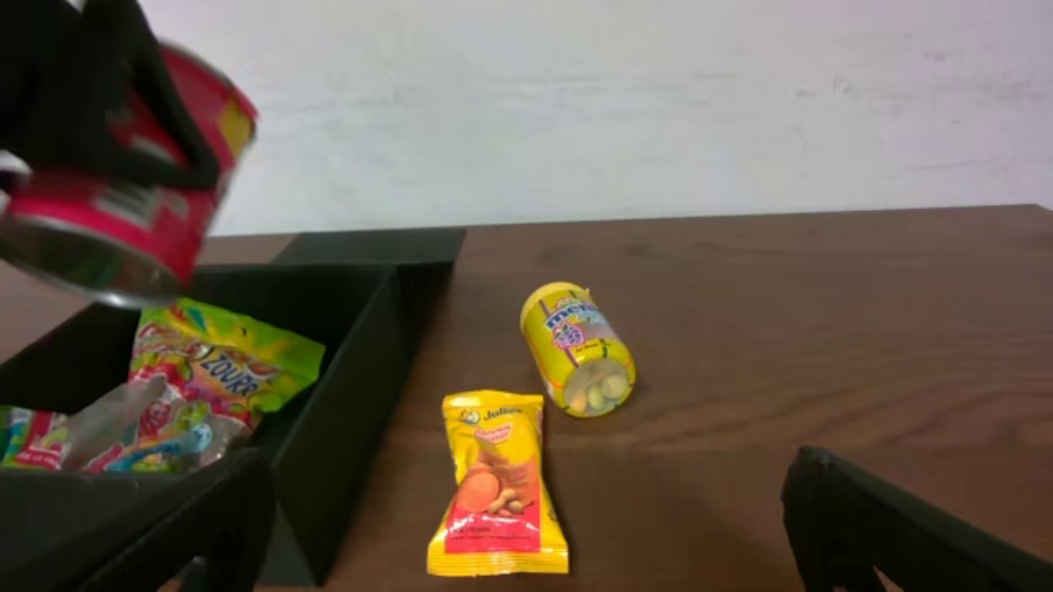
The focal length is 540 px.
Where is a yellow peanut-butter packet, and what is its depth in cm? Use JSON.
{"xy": [499, 536], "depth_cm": 24.9}
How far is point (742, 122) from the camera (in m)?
0.551
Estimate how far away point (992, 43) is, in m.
0.505
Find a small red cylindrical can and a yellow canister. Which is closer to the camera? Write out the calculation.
Small red cylindrical can: at (104, 235), depth ≈ 18.3 cm
Yellow canister: at (583, 356), depth ≈ 31.1 cm
Comparison: 18.3 < 31.1
Answer: small red cylindrical can
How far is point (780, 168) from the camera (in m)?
0.575
